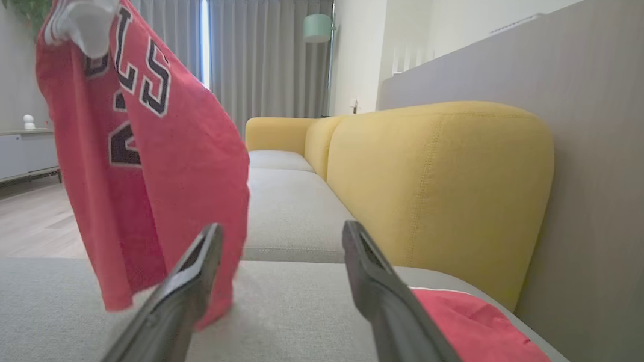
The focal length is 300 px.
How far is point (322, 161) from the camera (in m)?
1.807
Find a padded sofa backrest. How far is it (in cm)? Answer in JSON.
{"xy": [440, 169], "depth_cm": 60.5}
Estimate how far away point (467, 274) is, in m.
0.655
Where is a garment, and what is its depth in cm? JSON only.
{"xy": [151, 150], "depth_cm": 25.7}
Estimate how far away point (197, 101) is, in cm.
27.3
